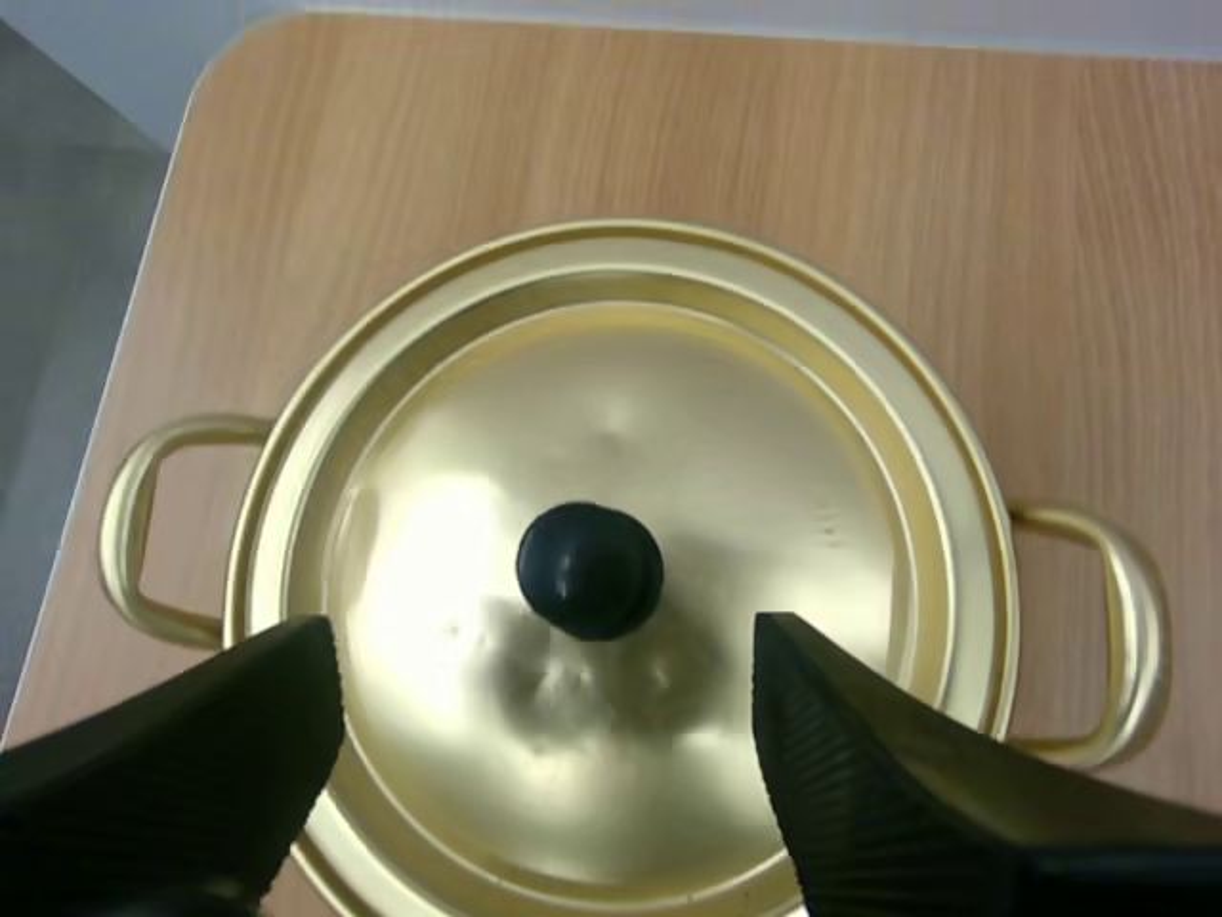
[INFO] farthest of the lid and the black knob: The lid
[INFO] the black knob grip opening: 2.8 cm
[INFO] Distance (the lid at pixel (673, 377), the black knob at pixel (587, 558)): 5.4 cm
